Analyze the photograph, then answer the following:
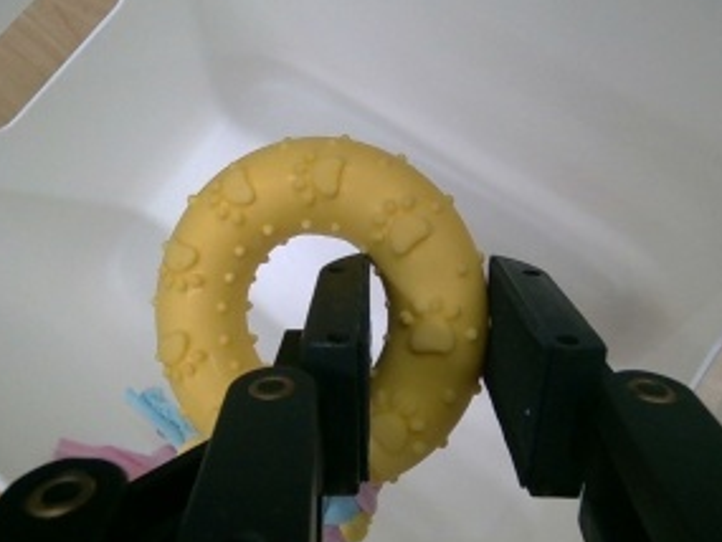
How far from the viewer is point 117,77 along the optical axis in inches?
9.71

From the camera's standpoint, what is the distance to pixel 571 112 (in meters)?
0.196

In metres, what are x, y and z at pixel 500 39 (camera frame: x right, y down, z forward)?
(0.048, -0.080, 0.189)

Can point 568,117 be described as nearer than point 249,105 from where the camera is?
Yes

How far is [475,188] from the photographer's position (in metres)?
0.268

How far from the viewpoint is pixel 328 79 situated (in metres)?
0.292

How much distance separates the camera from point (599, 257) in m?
0.251

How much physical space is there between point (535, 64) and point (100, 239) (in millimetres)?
217

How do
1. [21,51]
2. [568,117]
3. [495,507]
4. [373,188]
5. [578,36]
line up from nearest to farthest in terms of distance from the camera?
[373,188], [578,36], [568,117], [495,507], [21,51]

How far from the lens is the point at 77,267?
26.7 cm

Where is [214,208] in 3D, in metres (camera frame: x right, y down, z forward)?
(-0.026, -0.011, 0.098)

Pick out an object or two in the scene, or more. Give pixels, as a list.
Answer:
- yellow rubber ring [323, 252]

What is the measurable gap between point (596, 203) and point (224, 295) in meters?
0.190

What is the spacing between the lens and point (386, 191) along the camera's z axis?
0.315 ft

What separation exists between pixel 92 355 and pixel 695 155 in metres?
0.259

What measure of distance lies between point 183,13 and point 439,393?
0.756 ft

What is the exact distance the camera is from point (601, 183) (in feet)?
0.727

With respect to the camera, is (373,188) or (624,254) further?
(624,254)
